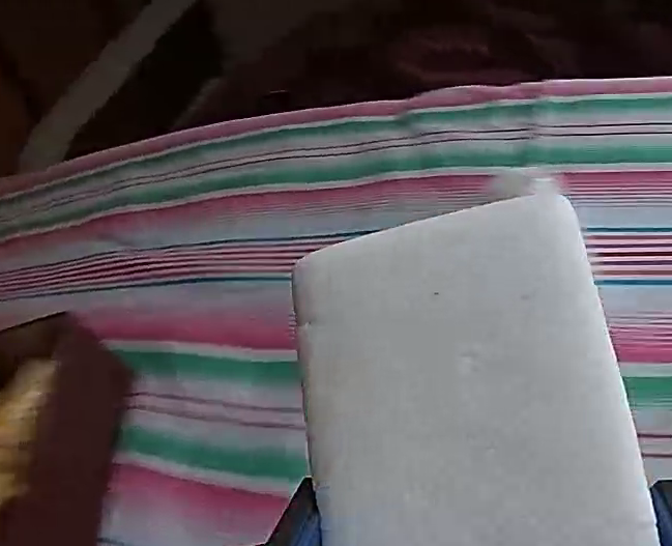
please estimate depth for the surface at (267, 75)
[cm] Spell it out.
sixty-nine centimetres
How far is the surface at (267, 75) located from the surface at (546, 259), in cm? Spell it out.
sixty-three centimetres
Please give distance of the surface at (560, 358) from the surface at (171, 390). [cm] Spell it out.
twenty-five centimetres
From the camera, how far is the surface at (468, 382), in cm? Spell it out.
ten centimetres
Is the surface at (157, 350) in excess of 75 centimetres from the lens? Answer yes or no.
no
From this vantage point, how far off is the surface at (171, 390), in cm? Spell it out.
thirty-two centimetres
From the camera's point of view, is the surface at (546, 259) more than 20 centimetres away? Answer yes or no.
no
